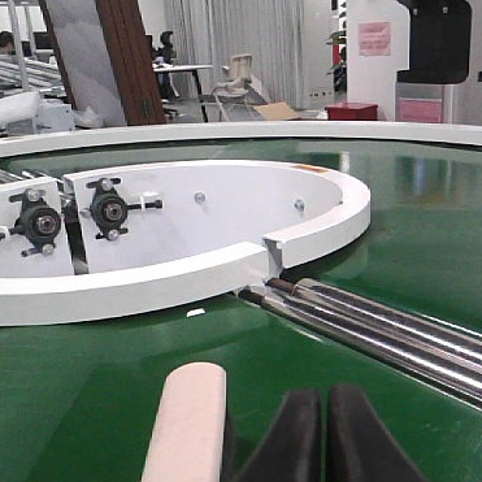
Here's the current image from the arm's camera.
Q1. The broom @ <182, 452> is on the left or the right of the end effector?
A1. Left.

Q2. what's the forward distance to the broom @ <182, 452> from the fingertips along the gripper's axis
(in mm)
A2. Approximately 159 millimeters.

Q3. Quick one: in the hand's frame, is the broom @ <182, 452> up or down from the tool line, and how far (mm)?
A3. 124 millimeters down.

